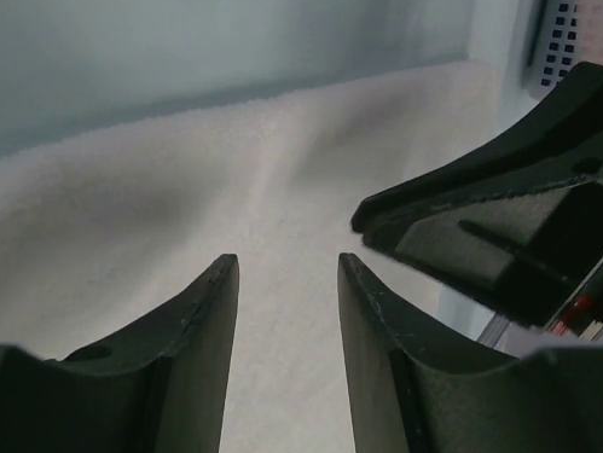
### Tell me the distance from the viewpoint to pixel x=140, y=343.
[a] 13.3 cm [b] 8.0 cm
b

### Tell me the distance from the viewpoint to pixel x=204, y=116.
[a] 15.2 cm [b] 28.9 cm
a

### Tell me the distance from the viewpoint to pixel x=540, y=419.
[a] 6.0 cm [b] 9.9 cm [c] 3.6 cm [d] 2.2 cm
c

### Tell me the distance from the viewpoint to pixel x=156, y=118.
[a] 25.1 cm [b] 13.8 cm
b

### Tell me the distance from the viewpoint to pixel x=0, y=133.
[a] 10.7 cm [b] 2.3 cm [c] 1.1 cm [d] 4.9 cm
a

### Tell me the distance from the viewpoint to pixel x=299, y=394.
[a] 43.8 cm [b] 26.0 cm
b

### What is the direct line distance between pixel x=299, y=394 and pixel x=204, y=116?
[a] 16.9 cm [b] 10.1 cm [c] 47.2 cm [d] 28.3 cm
a

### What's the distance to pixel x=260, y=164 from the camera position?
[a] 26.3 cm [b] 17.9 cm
b

